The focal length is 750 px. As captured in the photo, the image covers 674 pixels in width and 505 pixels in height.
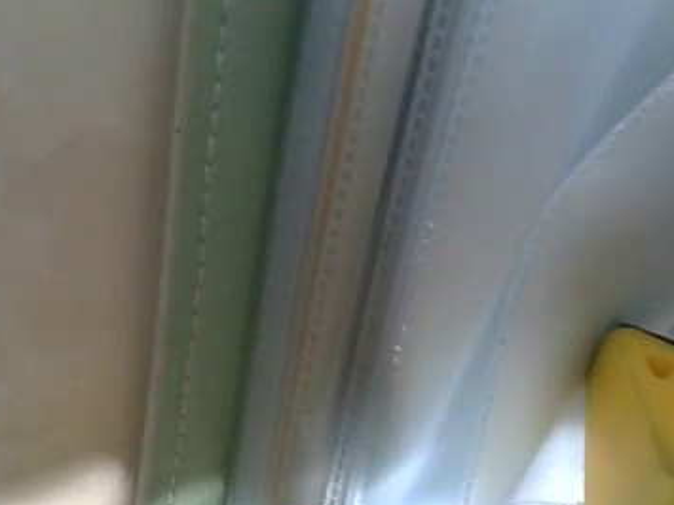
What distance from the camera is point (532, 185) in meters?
0.098

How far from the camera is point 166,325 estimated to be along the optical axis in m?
0.092

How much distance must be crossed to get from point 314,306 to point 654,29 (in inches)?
2.40

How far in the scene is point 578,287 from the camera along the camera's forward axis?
11.4 centimetres

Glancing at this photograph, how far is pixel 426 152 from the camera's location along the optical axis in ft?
0.281

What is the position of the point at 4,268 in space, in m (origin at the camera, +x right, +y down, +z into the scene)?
(-0.036, 0.002, 0.083)

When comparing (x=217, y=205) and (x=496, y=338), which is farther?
(x=496, y=338)

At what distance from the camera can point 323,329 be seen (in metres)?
0.091

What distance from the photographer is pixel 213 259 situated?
9.0cm

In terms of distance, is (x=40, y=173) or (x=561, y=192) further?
(x=561, y=192)

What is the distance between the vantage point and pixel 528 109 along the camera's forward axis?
0.091 metres

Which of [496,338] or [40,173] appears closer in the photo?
[40,173]

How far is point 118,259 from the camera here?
0.088 m

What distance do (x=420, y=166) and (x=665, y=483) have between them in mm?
50

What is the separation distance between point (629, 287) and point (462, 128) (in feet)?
0.178

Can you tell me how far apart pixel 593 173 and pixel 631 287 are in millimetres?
28

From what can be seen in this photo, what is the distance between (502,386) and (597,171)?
3.5 cm

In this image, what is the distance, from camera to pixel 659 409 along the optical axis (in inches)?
3.94

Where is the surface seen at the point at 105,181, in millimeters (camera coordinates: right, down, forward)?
(-25, -8, 84)

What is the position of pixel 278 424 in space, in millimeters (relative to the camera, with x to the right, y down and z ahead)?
(-7, 22, 94)

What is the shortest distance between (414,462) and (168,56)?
0.065 metres
